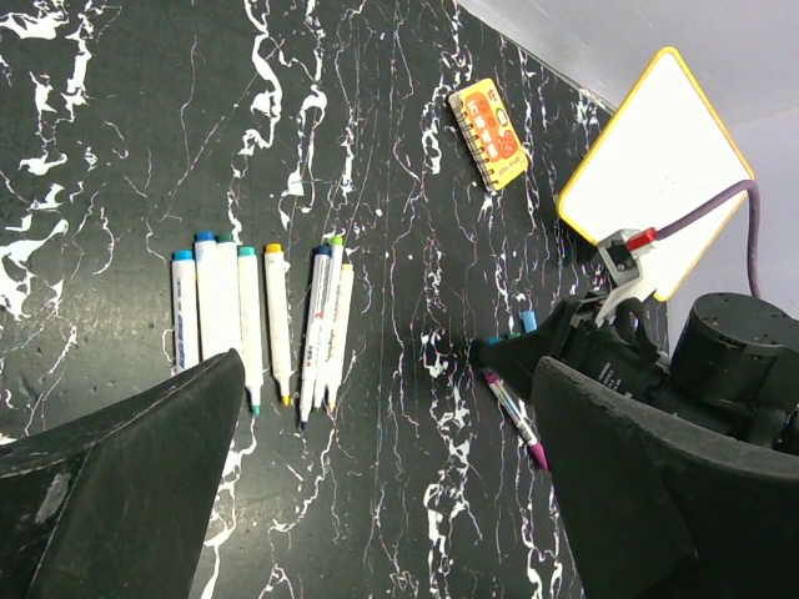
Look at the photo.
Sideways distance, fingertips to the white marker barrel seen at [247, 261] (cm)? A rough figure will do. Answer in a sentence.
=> For the fingers to line up with the white marker barrel seen at [247, 261], the hand should shift 9 centimetres left.
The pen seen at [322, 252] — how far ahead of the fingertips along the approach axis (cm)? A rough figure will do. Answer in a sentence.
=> The approach depth from the fingertips to the pen seen at [322, 252] is about 18 centimetres.
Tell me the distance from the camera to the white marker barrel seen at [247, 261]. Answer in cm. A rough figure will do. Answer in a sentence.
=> As far as I can tell, the white marker barrel seen at [247, 261] is 33 centimetres from the camera.
